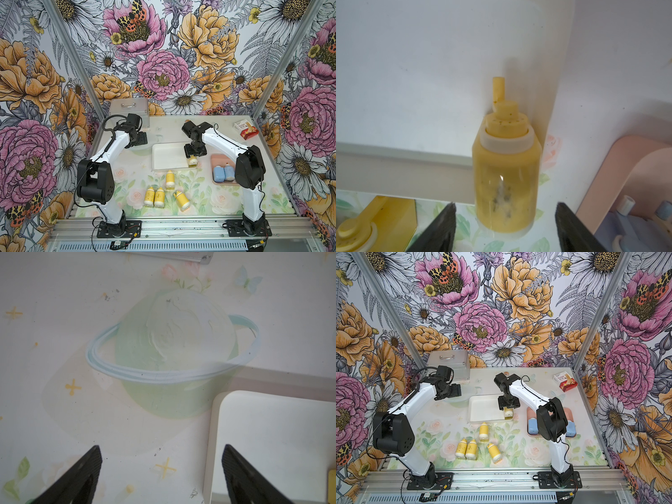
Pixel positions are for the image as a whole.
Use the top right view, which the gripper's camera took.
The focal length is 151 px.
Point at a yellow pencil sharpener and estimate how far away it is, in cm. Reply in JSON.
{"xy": [504, 169], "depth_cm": 8.4}
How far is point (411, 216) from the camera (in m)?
0.20
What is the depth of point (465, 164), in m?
0.19
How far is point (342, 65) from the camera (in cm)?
14.8
